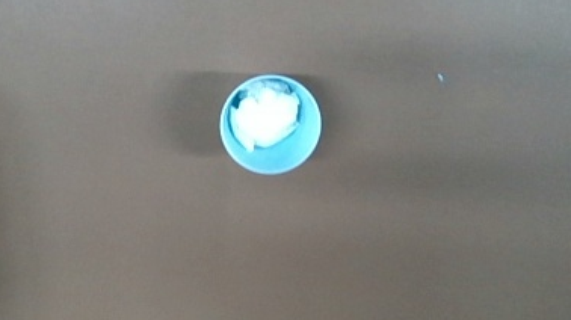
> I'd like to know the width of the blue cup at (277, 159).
7.9cm
